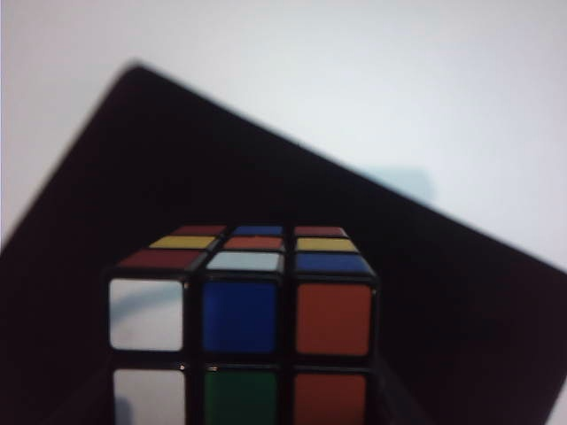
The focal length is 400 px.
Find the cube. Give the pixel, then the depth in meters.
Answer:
[241,328], 0.083 meters

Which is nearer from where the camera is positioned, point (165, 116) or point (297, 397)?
point (297, 397)

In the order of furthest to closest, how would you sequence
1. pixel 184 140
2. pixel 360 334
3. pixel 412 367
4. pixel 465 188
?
pixel 184 140
pixel 465 188
pixel 412 367
pixel 360 334

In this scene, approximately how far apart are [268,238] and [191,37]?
0.856ft

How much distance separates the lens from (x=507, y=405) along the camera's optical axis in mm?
240

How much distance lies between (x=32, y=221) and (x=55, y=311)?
2.74 inches

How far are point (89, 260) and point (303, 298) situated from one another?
0.251 m

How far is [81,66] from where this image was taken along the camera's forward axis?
327 mm

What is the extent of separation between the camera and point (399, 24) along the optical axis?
30.4cm

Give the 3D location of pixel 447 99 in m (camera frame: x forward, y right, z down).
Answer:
(0.287, 0.113, -0.079)

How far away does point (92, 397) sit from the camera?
8.4 cm

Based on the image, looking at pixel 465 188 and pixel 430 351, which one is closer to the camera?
pixel 430 351

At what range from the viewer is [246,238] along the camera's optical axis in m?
0.117

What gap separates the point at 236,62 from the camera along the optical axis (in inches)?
12.29

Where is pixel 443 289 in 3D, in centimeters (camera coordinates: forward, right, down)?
(25.7, 9.8, 5.0)

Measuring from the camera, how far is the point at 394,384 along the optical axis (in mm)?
82

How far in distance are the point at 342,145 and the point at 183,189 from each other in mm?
118

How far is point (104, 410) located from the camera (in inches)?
3.29
